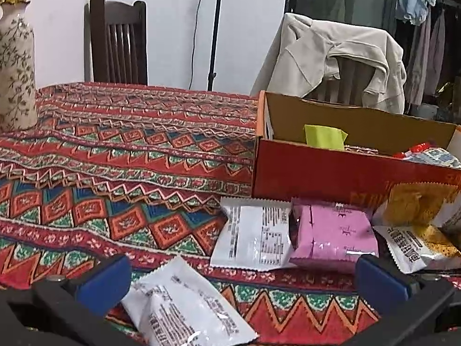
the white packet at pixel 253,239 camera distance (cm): 26
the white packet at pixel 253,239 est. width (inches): 2
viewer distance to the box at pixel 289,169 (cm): 30
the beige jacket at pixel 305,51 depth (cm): 125
